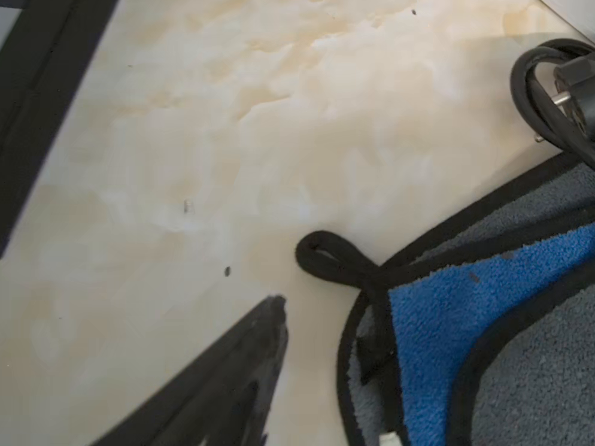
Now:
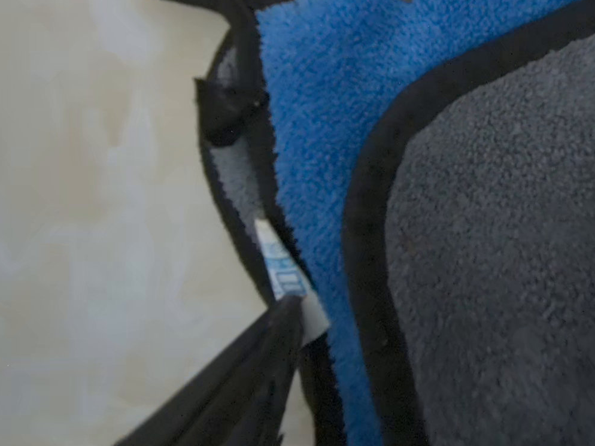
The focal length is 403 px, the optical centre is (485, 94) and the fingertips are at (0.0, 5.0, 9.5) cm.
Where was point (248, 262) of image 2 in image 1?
out of view
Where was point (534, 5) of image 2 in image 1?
[545, 279]
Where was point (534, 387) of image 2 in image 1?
out of view
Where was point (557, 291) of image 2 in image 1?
out of view
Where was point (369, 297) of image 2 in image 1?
out of view
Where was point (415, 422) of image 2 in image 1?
out of view
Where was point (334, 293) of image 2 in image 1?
out of view
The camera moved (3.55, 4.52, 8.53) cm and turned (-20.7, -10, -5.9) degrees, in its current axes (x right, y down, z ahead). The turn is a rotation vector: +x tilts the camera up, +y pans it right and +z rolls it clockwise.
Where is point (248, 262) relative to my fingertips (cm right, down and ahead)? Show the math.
In image 1: out of view, so can't triangulate
Depth ~ 10.0 cm
Right of the camera ~ -5.9 cm
Down from the camera ~ 3.9 cm
From the fingertips = (right, down, depth) - fingertips = (-5.9, 3.9, 10.0) - (0.0, 5.0, 9.5) = (-5.9, -1.1, 0.5) cm
Would closing now pinch that exact spot? no
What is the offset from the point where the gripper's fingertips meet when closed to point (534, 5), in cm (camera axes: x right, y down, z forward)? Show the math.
In image 1: (545, 279)
Lens distortion: small, but non-square pixels can throw off triangulation
Depth ~ 10.2 cm
Right of the camera ~ 1.2 cm
Down from the camera ~ -2.1 cm
From the fingertips = (right, down, depth) - fingertips = (1.2, -2.1, 10.2) - (0.0, 5.0, 9.5) = (1.2, -7.1, 0.7) cm
Would closing now pinch that exact spot? no
